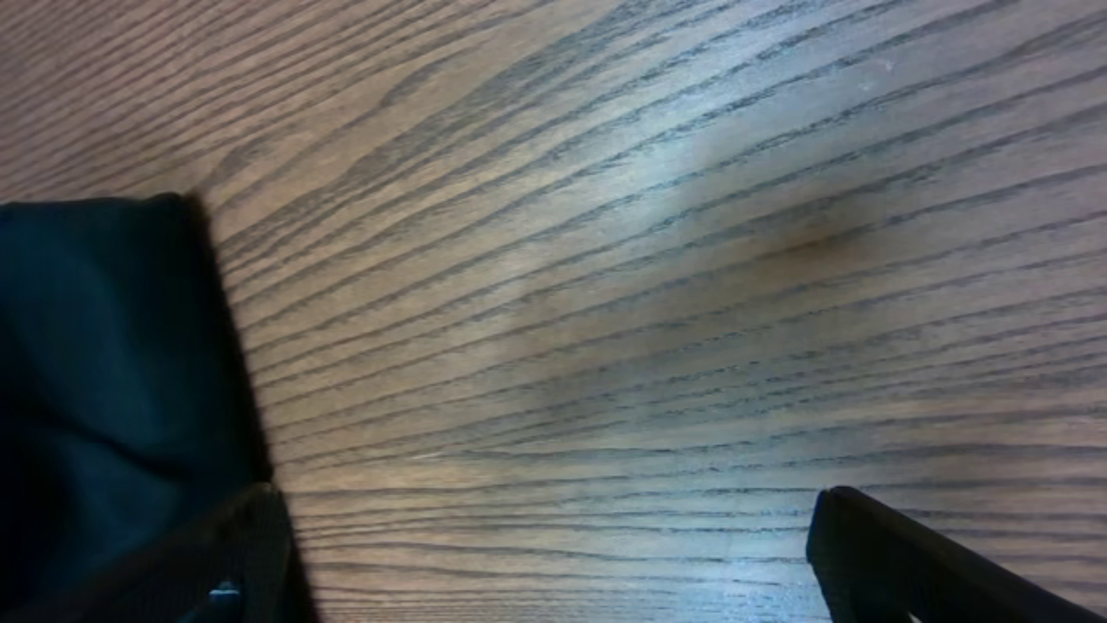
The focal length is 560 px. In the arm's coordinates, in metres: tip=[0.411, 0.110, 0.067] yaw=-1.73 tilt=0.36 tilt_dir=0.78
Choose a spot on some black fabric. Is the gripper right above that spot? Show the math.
Black fabric: at (128, 417)
Spot straight below the gripper: (623, 376)
Gap right in the picture: about -0.167 m
Gap up in the picture: about -0.024 m
Picture right, in the arm's axes = (cos(yaw), sin(yaw)) = (cos(-1.73), sin(-1.73)) = (-0.159, -0.987)
Picture up, in the arm's axes = (-sin(yaw), cos(yaw)) = (0.987, -0.159)
Move = gap right * picture right + gap up * picture up = -0.167 * (-0.159, -0.987) + (-0.024) * (0.987, -0.159) = (0.003, 0.169) m
Target = tip + move = (0.411, 0.110) + (0.003, 0.169) = (0.414, 0.279) m
Distance to move = sqrt(0.003^2 + 0.169^2) = 0.169 m
Lined up (within 0.02 m)? 0.169 >= 0.02, so no
